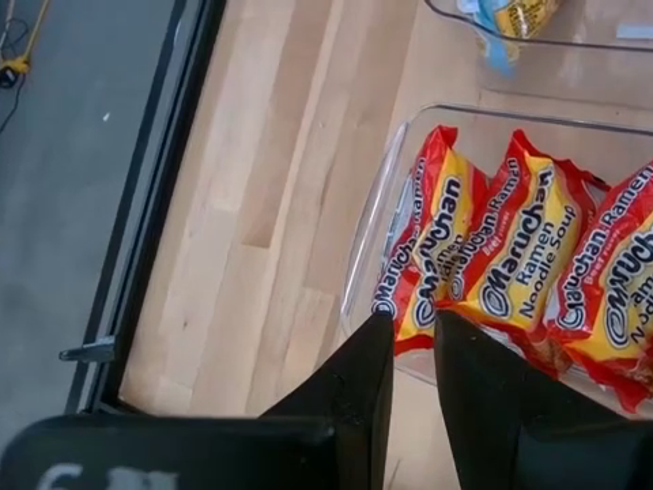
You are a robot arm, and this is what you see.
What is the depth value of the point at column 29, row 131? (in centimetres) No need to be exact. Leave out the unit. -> 216
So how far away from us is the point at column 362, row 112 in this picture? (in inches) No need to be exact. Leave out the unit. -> 16
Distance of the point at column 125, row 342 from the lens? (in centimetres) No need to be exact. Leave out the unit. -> 49
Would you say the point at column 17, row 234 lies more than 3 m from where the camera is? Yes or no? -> no
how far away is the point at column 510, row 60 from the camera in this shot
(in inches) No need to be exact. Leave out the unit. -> 12
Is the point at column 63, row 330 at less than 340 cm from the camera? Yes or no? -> yes
